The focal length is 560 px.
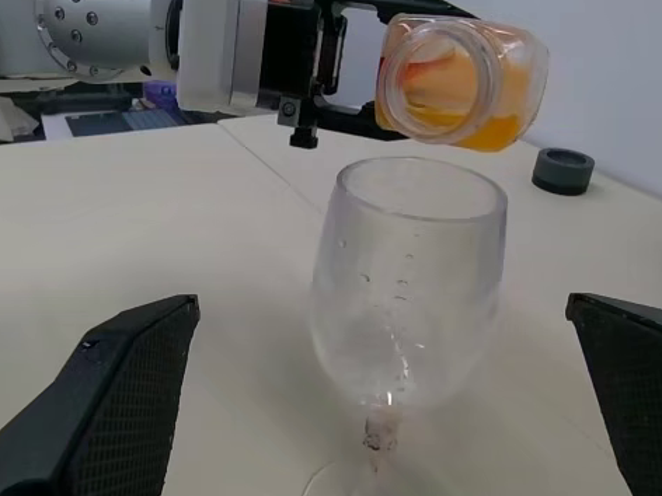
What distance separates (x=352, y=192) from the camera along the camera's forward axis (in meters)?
0.182

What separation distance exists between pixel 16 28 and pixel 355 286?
20.9cm

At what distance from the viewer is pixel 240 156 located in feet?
2.126

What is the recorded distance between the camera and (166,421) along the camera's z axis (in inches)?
3.30

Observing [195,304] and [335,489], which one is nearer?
[195,304]

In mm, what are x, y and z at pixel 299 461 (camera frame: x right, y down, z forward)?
(-17, 112, 287)

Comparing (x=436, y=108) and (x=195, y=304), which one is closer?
(x=195, y=304)

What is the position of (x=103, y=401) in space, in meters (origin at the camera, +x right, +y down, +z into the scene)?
(-0.027, 0.018, 0.064)

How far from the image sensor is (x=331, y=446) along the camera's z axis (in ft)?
0.973

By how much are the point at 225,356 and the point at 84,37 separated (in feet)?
0.648

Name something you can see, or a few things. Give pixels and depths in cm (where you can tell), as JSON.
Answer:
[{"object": "orange drink", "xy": [502, 101], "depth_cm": 20.8}, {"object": "wine glass", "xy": [404, 290]}]

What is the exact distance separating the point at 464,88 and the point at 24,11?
0.676 ft

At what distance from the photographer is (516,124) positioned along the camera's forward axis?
0.217 m

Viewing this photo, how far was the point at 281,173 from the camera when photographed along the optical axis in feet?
2.024

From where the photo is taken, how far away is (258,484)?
27.3cm

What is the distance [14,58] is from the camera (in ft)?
0.863

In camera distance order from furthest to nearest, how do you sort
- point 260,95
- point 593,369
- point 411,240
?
point 260,95 → point 411,240 → point 593,369

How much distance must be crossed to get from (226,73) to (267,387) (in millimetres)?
184
